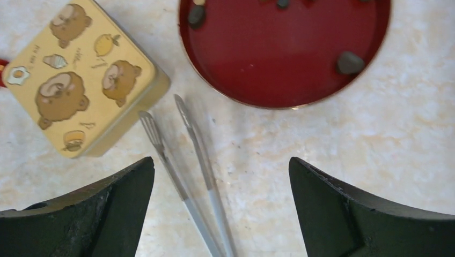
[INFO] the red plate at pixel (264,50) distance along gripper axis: 23.9 cm
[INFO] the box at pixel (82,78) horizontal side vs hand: left
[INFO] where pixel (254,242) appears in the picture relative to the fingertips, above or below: below
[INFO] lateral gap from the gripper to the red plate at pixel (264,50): right by 6.1 cm
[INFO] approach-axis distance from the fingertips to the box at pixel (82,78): 18.5 cm
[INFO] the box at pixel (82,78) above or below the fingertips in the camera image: above
